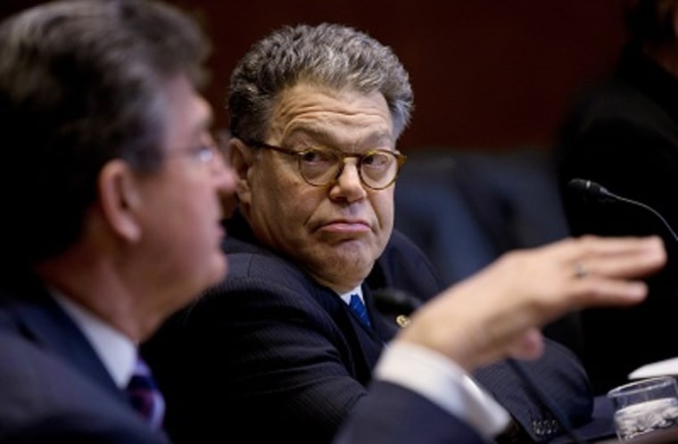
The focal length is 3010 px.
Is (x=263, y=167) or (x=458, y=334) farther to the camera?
(x=263, y=167)

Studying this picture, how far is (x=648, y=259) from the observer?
3357mm

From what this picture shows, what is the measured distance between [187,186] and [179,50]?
17 centimetres

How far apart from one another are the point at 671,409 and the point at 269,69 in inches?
38.4

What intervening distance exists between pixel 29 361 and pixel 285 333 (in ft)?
5.53

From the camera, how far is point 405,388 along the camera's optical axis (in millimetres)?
3266

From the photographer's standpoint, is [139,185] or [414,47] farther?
[414,47]

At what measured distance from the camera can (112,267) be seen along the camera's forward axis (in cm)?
336

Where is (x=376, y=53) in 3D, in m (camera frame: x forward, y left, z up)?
(5.30, -0.07, 0.30)

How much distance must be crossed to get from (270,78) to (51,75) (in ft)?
6.57

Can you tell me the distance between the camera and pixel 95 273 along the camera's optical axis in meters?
3.34

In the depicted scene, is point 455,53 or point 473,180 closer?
point 473,180

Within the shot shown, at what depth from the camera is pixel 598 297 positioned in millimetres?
3297

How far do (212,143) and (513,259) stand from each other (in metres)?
0.45

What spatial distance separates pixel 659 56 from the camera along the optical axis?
24.1 feet

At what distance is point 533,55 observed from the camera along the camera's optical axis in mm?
9773

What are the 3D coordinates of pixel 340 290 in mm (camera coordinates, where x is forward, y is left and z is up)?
(5305, -2, -120)

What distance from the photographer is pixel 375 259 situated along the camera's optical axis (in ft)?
17.6

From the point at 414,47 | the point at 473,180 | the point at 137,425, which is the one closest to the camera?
the point at 137,425

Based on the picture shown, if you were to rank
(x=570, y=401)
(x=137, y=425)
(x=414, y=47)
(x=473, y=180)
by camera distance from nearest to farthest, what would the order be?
(x=137, y=425)
(x=570, y=401)
(x=473, y=180)
(x=414, y=47)

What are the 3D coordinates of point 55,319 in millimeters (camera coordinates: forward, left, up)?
(3301, 311, -107)

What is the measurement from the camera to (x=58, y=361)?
317 centimetres

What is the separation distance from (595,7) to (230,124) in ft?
14.9
